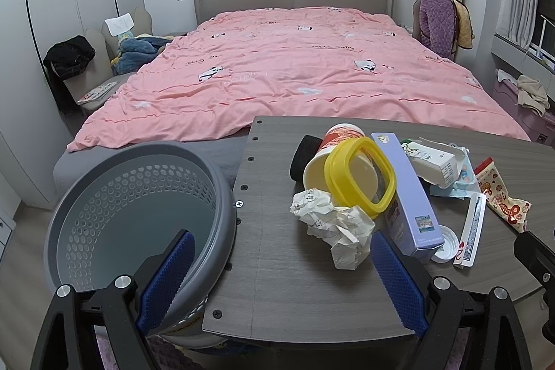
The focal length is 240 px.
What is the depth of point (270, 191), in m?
0.27
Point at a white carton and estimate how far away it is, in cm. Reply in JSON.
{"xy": [438, 162], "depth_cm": 21.9}
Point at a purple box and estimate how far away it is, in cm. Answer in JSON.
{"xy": [410, 218], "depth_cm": 18.0}
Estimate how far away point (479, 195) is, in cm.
19.7
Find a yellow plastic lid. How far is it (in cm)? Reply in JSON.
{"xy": [344, 188], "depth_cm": 17.8}
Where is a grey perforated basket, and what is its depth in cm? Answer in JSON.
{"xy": [120, 216], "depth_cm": 32.3}
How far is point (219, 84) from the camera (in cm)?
70.1
